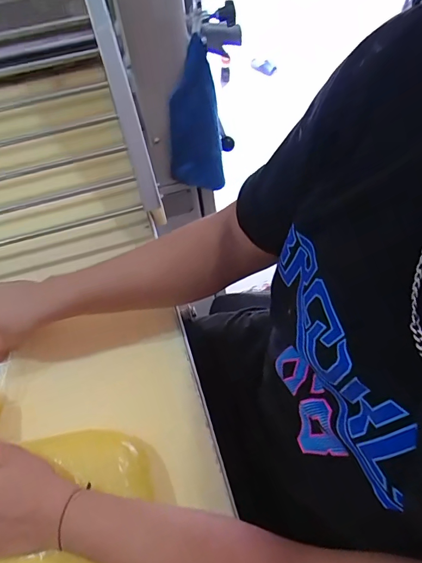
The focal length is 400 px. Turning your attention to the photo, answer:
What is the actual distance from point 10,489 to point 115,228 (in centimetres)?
35.5

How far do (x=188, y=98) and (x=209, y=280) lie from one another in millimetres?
396

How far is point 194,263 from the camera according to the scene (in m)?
0.469

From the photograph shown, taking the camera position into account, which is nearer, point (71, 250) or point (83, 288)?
point (83, 288)

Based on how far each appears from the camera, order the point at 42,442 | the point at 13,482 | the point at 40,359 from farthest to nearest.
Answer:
the point at 40,359
the point at 42,442
the point at 13,482

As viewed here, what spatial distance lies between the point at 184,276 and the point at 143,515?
0.244 m

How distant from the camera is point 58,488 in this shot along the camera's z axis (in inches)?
14.82

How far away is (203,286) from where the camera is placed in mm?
479

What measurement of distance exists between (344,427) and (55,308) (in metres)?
0.323

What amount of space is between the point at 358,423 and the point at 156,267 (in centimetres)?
28.3

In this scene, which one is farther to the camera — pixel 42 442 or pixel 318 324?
pixel 42 442

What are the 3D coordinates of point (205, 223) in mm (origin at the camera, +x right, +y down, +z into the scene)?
(-6, -66, 458)

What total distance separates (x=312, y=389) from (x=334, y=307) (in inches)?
3.34

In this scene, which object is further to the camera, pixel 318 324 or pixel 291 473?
pixel 291 473

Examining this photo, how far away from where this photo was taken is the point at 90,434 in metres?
0.456

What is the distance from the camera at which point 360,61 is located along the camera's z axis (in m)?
0.258

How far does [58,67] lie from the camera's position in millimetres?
778

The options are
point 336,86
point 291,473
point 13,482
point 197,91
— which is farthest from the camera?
point 197,91

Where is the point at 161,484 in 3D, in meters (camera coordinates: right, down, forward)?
(-0.055, 0.225, 0.447)

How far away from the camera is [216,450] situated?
18.44 inches

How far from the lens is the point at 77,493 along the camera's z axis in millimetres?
373

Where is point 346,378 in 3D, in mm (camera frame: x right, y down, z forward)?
(85, 60, 251)

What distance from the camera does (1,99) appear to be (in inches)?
27.66
